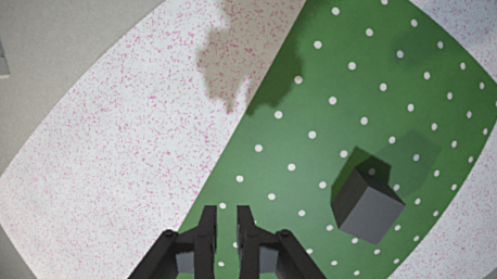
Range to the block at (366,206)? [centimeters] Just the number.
18.8
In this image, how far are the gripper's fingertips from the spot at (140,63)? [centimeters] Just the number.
18.3
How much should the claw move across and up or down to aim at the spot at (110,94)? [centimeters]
left 12.8, up 5.6
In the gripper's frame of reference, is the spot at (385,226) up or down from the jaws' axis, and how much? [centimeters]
down 4.4
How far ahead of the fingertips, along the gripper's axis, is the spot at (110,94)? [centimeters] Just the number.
14.0
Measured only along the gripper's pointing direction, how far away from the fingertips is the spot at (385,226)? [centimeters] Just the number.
3.7
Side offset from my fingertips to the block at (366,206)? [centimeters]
right 11.6
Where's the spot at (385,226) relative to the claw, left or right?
right
